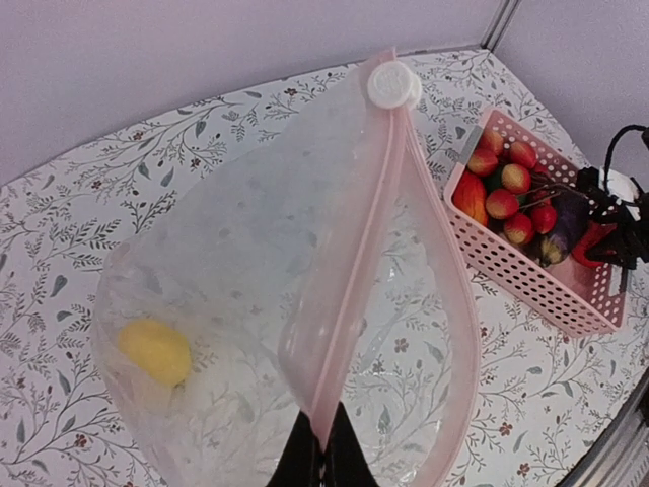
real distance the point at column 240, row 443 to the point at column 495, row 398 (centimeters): 28
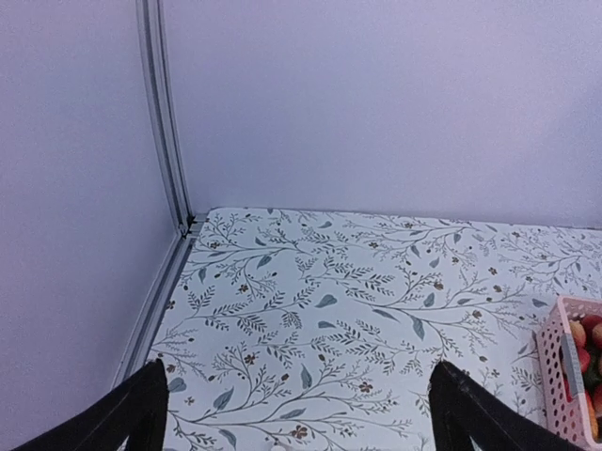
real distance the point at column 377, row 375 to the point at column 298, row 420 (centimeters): 11
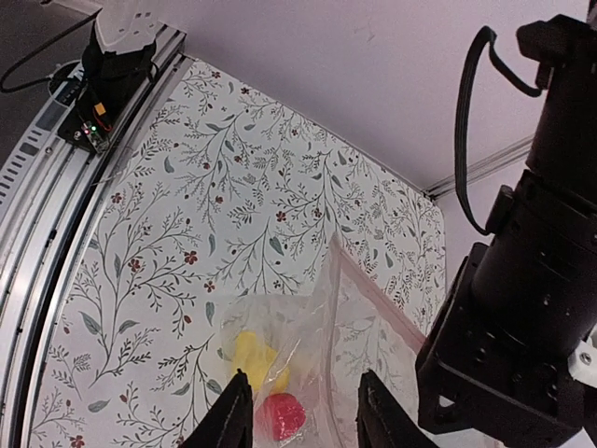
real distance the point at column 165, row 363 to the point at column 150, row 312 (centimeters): 7
